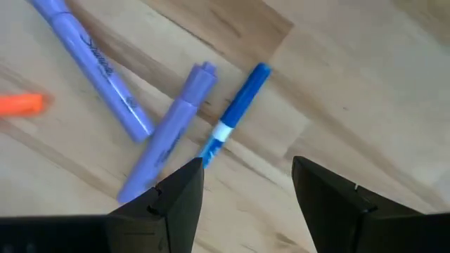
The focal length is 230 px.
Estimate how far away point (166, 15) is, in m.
0.153
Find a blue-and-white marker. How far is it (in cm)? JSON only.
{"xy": [235, 112], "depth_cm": 15.7}
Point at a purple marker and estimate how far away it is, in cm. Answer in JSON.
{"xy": [74, 37], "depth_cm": 14.5}
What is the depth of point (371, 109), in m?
0.158
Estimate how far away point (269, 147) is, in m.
0.169
